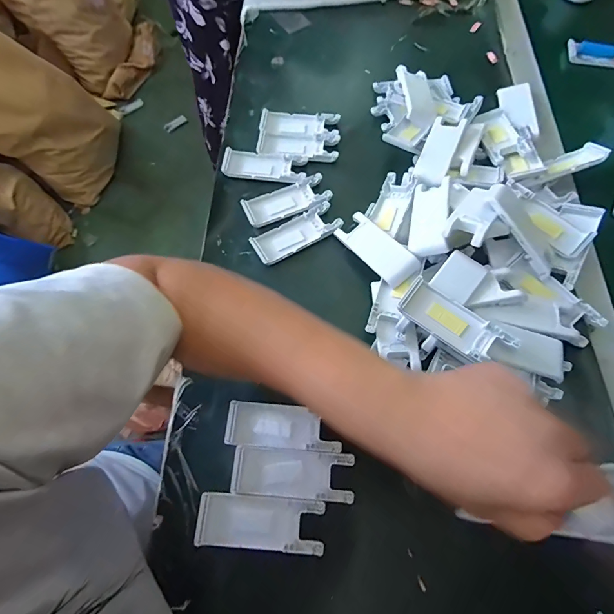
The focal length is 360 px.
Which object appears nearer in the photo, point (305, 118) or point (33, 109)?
point (305, 118)

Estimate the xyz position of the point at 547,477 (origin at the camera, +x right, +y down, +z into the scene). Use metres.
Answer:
(0.106, 0.075, 0.159)

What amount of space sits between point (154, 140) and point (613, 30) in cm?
144.3

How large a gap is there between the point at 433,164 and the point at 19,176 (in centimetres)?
127.9

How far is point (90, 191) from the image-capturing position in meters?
1.329

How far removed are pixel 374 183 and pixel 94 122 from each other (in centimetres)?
116.1

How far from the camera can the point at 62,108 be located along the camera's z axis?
3.558 feet

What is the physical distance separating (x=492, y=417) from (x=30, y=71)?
136.9 centimetres

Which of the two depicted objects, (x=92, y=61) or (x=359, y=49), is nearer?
(x=359, y=49)

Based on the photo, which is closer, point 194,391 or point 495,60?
point 194,391

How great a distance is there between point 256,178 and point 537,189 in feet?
1.106

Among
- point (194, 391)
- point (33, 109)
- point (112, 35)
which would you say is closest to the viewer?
point (194, 391)

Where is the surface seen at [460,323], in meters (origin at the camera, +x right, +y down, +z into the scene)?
(0.140, 0.015, 0.329)

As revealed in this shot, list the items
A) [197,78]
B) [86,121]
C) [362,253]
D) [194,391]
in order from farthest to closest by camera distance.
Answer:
[86,121], [197,78], [362,253], [194,391]

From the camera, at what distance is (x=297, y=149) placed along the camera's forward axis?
47.4cm

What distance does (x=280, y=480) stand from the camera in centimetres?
31.9

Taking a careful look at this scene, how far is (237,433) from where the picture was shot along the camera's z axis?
0.332 metres

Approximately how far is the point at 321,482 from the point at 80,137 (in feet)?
4.398

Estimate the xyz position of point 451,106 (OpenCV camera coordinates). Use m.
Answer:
(0.191, -0.265, 0.476)

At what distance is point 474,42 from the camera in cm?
55.5

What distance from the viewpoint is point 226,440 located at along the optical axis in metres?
0.328

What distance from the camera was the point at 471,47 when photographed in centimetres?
55.3

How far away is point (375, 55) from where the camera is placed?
1.809 feet
